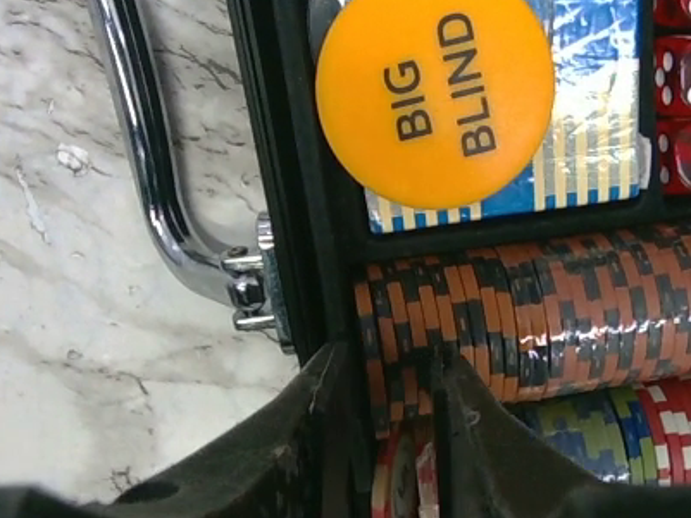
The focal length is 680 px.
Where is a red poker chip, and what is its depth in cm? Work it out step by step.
Location: (393, 482)
Edges: (373, 493), (416, 493)
Size in the image = 416 - 373 = 43 px
True size ≈ 1.1 cm
Depth = focal length · true size / size in the image = 680 · 1.1 / 43 = 17.4 cm
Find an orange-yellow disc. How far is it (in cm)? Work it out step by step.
Location: (436, 83)
Edges: (316, 86), (554, 86)
Size in the image = 554 - 316 = 238 px
True size ≈ 4.8 cm
Depth = focal length · true size / size in the image = 680 · 4.8 / 238 = 13.7 cm
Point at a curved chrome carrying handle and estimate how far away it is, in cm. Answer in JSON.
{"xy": [236, 277], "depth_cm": 15.5}
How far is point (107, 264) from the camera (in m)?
0.182
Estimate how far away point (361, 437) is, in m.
0.162
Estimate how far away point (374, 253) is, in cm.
15.9
